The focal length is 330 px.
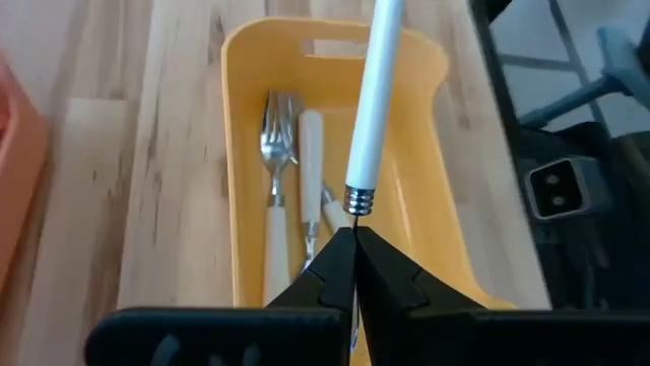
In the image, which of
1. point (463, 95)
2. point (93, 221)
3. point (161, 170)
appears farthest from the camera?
point (463, 95)

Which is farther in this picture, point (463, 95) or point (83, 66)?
point (463, 95)

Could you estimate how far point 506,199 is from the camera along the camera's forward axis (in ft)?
0.951

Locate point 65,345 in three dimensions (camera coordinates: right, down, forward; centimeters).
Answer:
(-14.3, 8.7, 17.8)

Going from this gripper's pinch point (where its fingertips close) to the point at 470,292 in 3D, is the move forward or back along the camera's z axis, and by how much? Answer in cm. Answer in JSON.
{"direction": "forward", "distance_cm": 9.4}

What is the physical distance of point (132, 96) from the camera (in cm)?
23.5

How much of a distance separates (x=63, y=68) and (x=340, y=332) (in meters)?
0.286

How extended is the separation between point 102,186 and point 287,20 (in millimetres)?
157

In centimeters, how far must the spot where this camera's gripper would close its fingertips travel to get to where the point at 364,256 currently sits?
2.5

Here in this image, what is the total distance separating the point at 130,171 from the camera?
21.8cm

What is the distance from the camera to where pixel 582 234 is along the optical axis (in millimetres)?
257

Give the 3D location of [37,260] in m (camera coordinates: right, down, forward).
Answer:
(-0.167, 0.043, 0.187)

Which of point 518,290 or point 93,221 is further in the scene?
point 518,290

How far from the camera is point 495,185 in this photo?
292 millimetres

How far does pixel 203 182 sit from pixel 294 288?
182 mm

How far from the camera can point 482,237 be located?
27.0cm

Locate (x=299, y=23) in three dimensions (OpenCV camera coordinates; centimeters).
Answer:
(-1.7, -9.5, 19.3)

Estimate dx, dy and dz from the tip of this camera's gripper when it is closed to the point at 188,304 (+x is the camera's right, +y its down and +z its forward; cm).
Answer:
(-9.5, 5.3, 9.0)

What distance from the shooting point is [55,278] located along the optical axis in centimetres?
18.7

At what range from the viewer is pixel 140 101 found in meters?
0.236

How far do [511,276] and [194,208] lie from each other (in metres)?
0.249

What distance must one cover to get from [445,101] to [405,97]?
89 millimetres

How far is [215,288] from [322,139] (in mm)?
127

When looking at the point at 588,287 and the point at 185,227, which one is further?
the point at 588,287

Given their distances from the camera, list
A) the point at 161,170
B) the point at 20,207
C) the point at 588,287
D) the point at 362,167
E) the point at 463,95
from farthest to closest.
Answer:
the point at 463,95 → the point at 588,287 → the point at 161,170 → the point at 20,207 → the point at 362,167

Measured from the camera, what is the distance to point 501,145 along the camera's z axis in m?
0.310

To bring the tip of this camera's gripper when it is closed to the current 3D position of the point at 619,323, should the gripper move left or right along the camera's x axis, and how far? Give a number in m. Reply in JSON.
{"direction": "right", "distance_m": 0.022}
